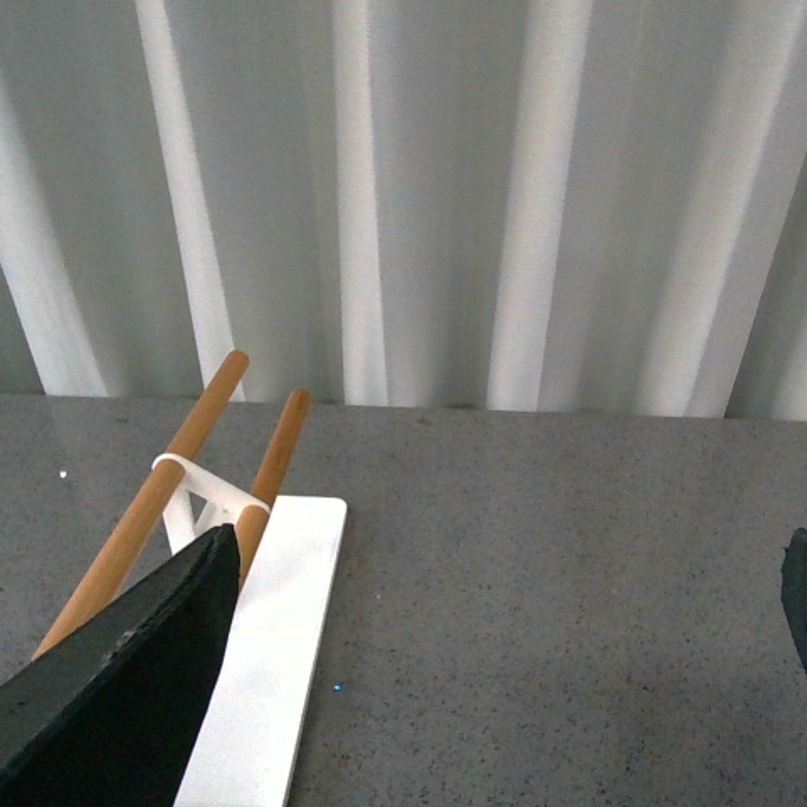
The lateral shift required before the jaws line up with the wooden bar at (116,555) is 14.5 cm left.
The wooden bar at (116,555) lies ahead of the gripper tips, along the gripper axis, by 13.5 cm.
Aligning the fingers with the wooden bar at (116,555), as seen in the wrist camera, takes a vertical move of 12.2 cm down.
